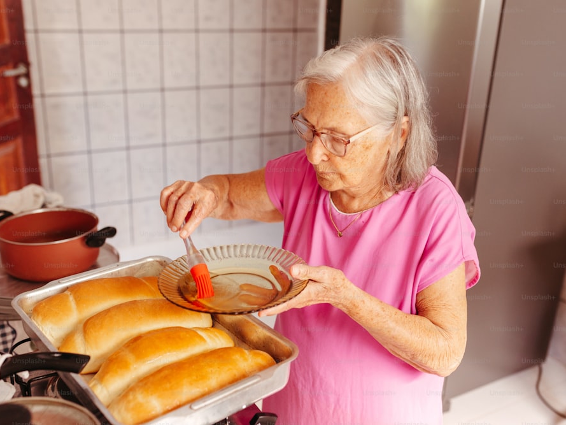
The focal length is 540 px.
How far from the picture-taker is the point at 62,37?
279 centimetres

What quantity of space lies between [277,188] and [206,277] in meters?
0.47

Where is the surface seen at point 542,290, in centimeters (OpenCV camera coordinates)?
(110, 33, 229)

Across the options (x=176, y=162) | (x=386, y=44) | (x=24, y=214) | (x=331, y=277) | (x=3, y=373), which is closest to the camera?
(x=3, y=373)

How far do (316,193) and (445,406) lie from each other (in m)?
1.37

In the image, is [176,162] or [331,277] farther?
[176,162]

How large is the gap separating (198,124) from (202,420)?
108 inches

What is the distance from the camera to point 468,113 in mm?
1750

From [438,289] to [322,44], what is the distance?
273 centimetres

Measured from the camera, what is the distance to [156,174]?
3.23 metres

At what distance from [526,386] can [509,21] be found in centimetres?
154

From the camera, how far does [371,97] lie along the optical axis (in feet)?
3.21

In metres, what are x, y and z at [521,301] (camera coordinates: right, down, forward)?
(0.98, 0.37, 2.23)

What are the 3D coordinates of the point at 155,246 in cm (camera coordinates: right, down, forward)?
(-78, 21, 331)

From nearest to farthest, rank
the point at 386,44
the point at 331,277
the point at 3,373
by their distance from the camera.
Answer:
the point at 3,373, the point at 331,277, the point at 386,44

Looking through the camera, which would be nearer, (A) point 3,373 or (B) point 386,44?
(A) point 3,373

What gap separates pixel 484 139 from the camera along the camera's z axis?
182cm

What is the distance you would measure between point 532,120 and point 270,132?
1858 millimetres

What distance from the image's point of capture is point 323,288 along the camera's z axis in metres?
0.88

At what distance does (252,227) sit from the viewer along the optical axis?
11.9ft

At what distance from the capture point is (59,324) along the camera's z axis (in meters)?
0.84

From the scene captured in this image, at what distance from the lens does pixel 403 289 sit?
1.09m

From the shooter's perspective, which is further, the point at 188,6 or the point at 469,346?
the point at 188,6
